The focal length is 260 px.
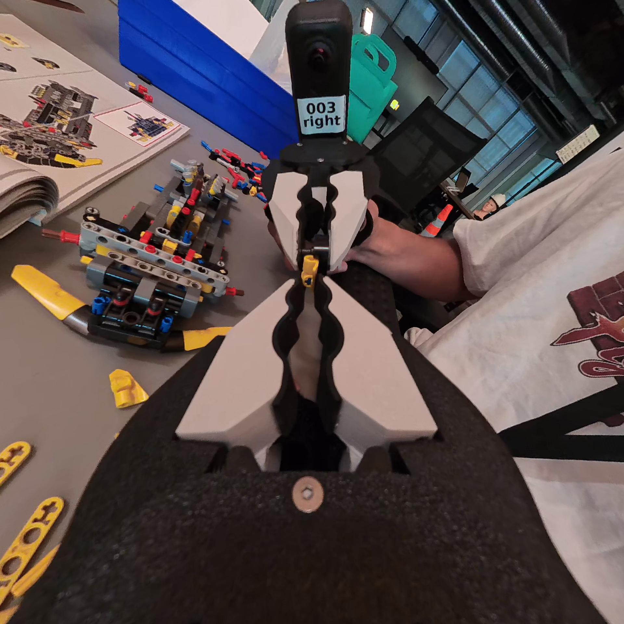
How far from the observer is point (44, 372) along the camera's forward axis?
0.13m

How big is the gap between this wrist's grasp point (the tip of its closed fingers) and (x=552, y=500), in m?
0.23

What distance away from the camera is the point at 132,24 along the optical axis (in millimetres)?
342

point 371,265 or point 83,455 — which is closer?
point 83,455

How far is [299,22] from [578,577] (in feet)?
1.33

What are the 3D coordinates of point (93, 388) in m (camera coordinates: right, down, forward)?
(-0.114, 0.040, 0.136)

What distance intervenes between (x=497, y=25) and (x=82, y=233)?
22.315 feet

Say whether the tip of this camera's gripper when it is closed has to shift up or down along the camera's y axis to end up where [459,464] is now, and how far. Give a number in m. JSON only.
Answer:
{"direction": "down", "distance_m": 0.048}

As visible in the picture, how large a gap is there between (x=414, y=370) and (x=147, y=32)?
0.53m

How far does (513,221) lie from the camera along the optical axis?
1.104ft

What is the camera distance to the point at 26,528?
9.7 centimetres

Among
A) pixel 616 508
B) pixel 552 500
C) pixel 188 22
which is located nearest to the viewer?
pixel 616 508

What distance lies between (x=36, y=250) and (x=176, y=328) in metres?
0.09

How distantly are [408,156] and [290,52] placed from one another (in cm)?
126.5

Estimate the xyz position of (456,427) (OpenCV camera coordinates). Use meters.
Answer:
(0.036, 0.029, 0.066)

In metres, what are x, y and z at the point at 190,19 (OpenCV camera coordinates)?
(-0.156, -0.376, 0.337)

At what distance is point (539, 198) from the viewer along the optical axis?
0.32m

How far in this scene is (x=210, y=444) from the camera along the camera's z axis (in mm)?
62

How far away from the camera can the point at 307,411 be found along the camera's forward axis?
0.640 ft

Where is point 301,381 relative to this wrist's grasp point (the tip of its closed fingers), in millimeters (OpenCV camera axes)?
(-9, 71, 61)

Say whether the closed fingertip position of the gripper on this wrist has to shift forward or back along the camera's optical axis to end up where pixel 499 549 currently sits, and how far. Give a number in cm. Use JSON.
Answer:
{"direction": "back", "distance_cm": 11.0}

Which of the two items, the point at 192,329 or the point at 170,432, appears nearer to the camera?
the point at 170,432

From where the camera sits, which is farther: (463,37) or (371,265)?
(463,37)

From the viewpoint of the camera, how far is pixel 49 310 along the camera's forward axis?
141 mm

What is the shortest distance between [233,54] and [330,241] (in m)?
0.40

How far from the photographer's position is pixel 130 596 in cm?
3.8

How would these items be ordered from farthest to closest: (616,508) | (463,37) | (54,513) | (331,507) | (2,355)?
1. (463,37)
2. (616,508)
3. (2,355)
4. (54,513)
5. (331,507)
